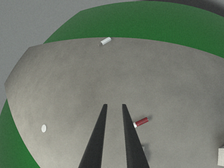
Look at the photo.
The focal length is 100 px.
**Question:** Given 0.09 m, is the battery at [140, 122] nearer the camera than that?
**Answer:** nope

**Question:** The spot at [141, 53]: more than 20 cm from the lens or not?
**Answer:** yep

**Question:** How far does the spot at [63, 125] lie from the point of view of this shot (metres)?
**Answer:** The spot at [63, 125] sits about 0.234 m away.

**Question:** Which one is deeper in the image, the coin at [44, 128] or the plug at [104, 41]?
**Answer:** The plug is the more distant one.

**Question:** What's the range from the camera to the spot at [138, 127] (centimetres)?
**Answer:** I'd say 18.6 cm.

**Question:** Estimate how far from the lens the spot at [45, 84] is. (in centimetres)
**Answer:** Depth: 34.9 cm.

